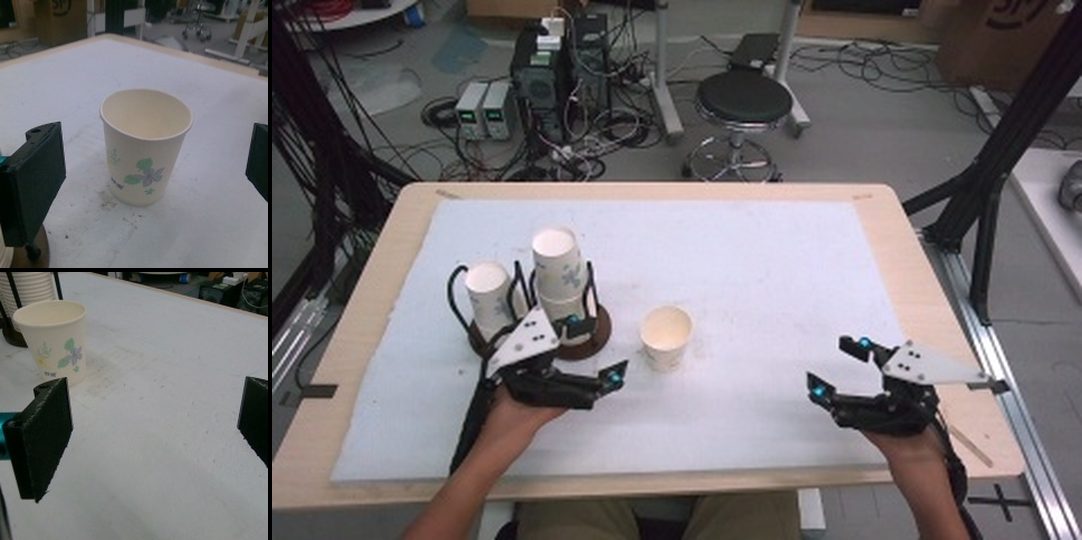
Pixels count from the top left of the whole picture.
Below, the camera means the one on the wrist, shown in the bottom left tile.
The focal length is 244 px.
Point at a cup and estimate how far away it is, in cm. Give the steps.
Pixel: (54, 339)
Edge pixels: (27, 343), (85, 342)
Apparent span = sqrt((85 - 27)^2 + (343 - 342)^2) = 58 px
True span: about 5.9 cm
Distance from the camera = focal length * true span / apparent span = 244 * 5.9 / 58 = 24.8 cm
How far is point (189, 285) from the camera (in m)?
2.740
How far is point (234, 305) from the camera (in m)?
1.640
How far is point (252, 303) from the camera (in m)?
1.560
